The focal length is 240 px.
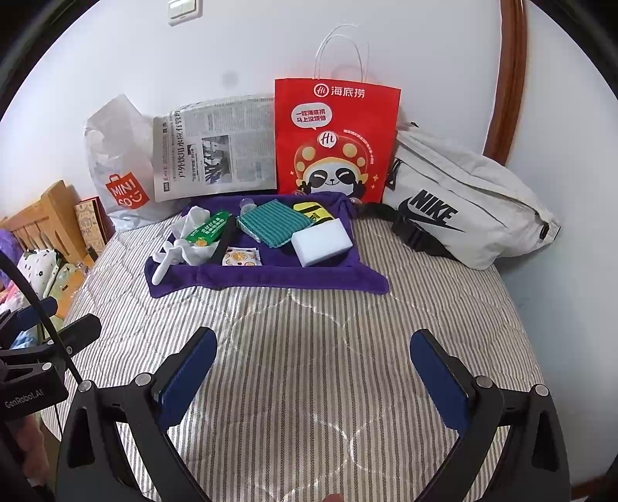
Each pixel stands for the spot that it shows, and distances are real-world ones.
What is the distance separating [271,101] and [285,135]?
7.4 centimetres

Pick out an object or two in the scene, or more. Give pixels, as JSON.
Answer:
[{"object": "wall switch", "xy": [184, 9]}]

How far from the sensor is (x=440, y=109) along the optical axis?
426 millimetres

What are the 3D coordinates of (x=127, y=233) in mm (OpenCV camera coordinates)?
(-462, -73, 452)

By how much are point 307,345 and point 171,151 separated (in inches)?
18.10

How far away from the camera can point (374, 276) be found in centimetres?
34.6

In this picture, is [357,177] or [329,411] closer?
[329,411]

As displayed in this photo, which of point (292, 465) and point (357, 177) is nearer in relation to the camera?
point (292, 465)

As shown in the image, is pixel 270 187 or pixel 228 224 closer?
pixel 228 224

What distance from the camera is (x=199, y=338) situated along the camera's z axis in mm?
92

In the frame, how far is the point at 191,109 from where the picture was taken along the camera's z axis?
354mm

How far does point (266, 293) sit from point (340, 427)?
215mm

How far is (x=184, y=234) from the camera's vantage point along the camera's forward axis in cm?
40.0

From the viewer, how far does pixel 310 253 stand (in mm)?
345

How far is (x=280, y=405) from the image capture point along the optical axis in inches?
9.26

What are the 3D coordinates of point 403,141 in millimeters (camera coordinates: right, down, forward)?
(172, -233, 394)

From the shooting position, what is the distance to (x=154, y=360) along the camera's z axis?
25.7cm

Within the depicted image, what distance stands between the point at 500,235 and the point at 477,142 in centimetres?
34.9
